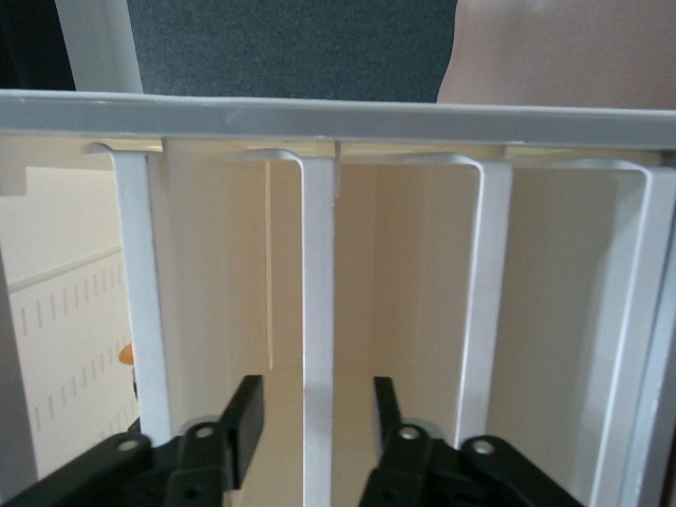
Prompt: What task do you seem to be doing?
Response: Possibly opening or closing a drawer

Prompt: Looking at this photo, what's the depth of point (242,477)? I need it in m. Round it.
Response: 0.13 m, roughly.

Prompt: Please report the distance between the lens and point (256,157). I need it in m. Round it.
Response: 0.16 m from the camera.

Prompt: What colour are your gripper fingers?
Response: Your gripper fingers are black.

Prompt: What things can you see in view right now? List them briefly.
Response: Pale drawers or bins, black gripper fingers, dark grey fabric-like surface, small orange object

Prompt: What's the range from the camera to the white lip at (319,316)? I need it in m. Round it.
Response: Approximately 0.15 m.

